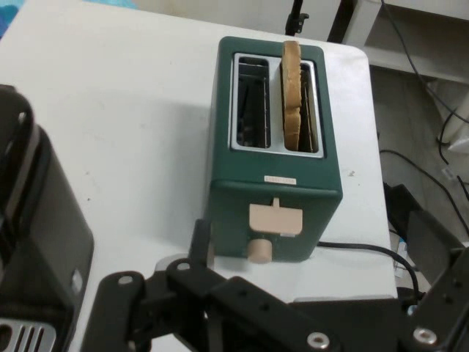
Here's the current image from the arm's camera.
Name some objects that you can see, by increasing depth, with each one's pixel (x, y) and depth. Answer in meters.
green toaster: [266, 201], 0.418 m
bread slice: [291, 57], 0.437 m

